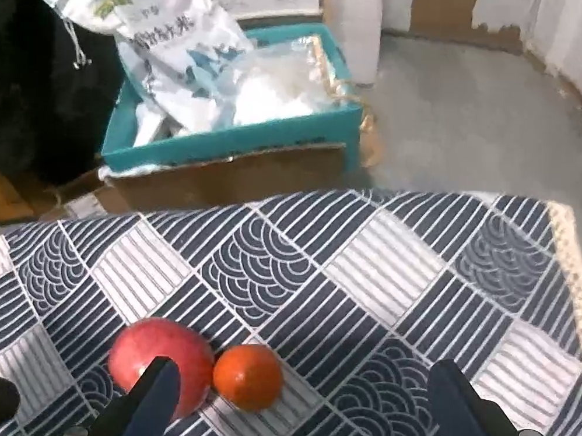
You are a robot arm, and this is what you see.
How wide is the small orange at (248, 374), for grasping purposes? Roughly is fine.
Roughly 5 cm.

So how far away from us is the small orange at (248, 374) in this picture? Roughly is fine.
Roughly 22 cm.

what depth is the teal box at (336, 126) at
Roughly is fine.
Roughly 43 cm.

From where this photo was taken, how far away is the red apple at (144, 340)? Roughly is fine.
Roughly 20 cm.

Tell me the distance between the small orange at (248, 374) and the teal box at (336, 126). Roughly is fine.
Roughly 33 cm.

